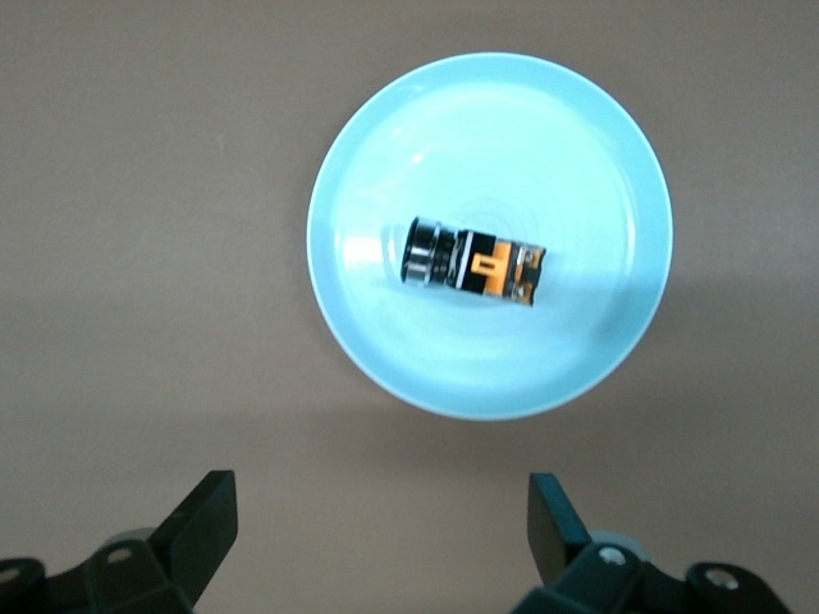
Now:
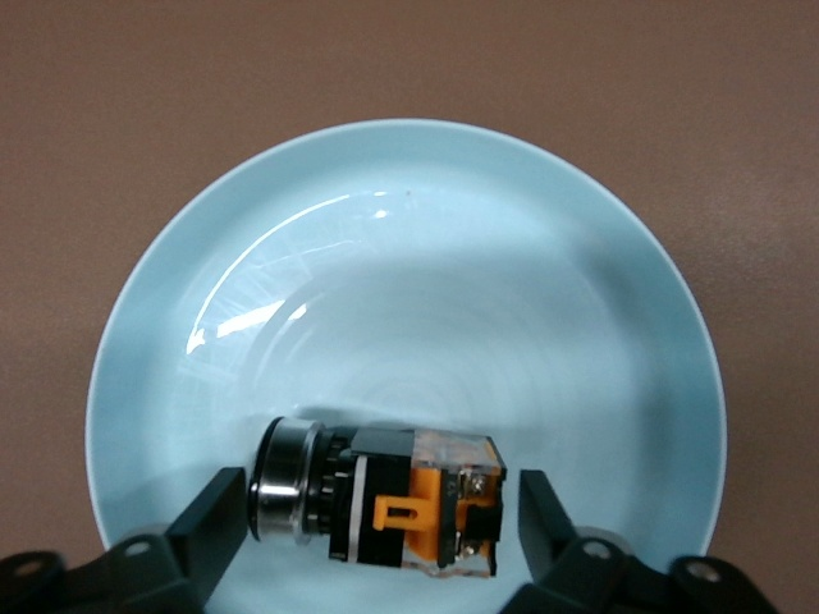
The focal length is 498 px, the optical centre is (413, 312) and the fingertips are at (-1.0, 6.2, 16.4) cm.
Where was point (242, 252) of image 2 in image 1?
[392, 133]
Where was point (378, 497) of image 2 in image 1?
[476, 254]
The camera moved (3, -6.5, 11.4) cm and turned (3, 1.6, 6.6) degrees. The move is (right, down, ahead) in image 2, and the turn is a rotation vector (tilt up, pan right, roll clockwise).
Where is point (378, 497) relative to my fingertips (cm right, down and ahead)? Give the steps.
Match in image 1: (476, 254)
Lens distortion: small
Corrected for the turn = (476, 254) rotated by (-3, -1.6, -6.6) degrees = (456, 274)
Parallax in y = 274 - 497 = -223 px
Pixels from centre = 274 - 312 = -38 px
Depth = (focal length · move down - pixels from centre · move ahead) / parallax = (498 · (-6.5) - (-38) · 11.4) / (-223) = (-3237 - (-433.2)) / (-223) = -2803.8 / (-223) = 12.6 cm
Right of the camera = (x - centre x) · depth / focal length = (378 - 413) · 12.6 / 498 = -0.9 cm
Down from the camera = (y - centre y) · depth / focal length = (497 - 312) · 12.6 / 498 = 4.7 cm
Offset = (right, down, depth) - fingertips = (-0.9, 4.7, 12.6) - (-1.0, 6.2, 16.4) = (0.1, -1.5, -3.8) cm
Between the fingers? no
